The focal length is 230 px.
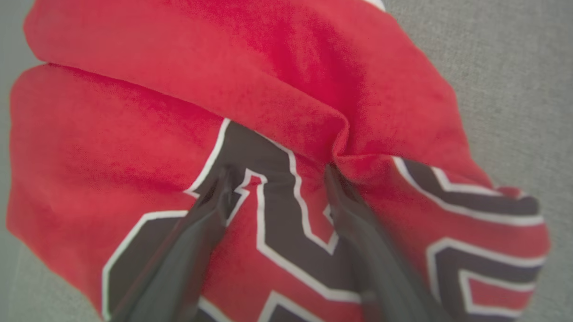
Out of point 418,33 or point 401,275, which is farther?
point 418,33

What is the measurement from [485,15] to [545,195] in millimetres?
111

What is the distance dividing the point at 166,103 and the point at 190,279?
0.092 metres

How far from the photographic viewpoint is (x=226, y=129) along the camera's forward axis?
4.71 inches

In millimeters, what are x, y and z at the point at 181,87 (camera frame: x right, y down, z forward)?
(-52, -36, 114)

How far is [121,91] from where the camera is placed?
12.0 centimetres

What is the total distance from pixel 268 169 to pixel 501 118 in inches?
5.19

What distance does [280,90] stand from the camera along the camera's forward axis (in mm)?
100

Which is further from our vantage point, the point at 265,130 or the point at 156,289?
the point at 265,130

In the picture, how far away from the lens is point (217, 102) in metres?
0.113

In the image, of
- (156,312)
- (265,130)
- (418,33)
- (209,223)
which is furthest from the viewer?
(418,33)

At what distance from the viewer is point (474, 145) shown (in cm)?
12.2

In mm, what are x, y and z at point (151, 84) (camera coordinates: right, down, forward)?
(-69, -39, 116)

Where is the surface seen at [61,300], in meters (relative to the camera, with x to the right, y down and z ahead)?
(-0.152, 0.094, 0.151)

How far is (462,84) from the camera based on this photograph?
127 millimetres

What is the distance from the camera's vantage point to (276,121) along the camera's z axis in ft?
0.352

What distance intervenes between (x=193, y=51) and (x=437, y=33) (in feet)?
0.452

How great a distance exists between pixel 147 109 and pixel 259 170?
0.065 m

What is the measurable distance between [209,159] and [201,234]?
50 mm

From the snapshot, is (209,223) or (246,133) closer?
(209,223)

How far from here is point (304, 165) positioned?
0.112m

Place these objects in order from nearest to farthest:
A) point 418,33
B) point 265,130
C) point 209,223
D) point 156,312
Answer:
1. point 156,312
2. point 209,223
3. point 265,130
4. point 418,33

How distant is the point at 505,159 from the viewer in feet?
0.393
